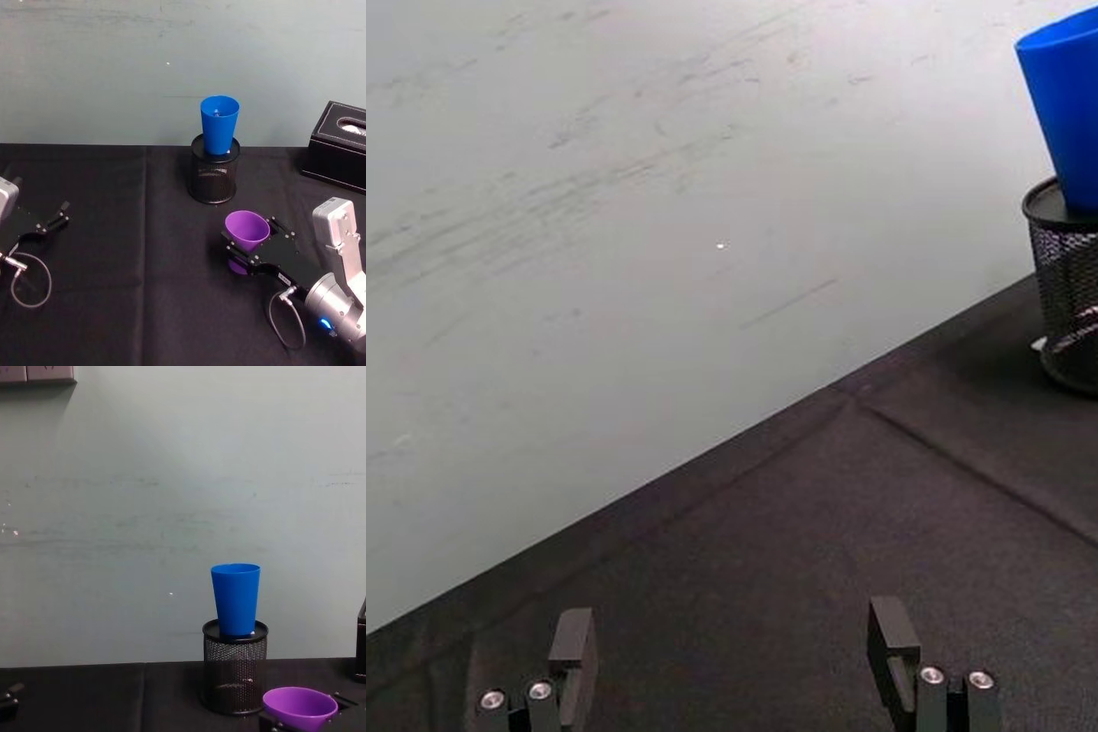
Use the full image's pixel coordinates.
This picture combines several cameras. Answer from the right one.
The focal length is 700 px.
The spot at (540, 124) is how far from the spot at (967, 382)? (Unit: inches)
Answer: 17.0 in
Please compute the straight-line distance between the spot at (490, 602) and the spot at (928, 677). (Unit: inches)
Answer: 12.4 in
Calculate the distance from the spot at (688, 445) to the spot at (1039, 703). (Unit: inches)
Answer: 21.9 in
In terms of depth, which comes first from the camera: the spot at (928, 677) or the spot at (688, 445)?
Answer: The spot at (928, 677)
